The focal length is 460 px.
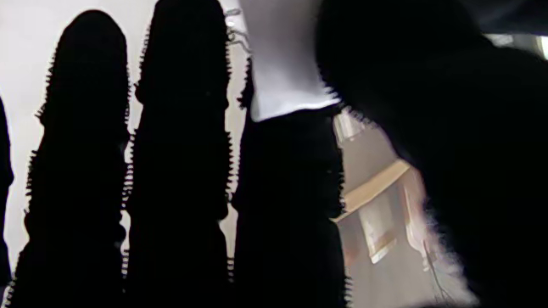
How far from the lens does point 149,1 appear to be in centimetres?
62.7

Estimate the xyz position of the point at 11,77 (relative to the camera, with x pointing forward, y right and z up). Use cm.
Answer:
(53.5, -33.4, 9.5)

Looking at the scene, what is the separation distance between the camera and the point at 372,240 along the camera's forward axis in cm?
95.6

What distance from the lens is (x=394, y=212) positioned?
97.7 centimetres

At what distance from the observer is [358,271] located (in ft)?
3.098

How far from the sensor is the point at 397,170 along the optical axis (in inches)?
37.73

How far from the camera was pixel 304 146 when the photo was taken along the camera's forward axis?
103 millimetres

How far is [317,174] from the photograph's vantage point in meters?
0.103

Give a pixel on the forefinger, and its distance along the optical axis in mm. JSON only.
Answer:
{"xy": [287, 188], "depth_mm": 100}

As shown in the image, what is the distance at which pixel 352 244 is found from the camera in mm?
923
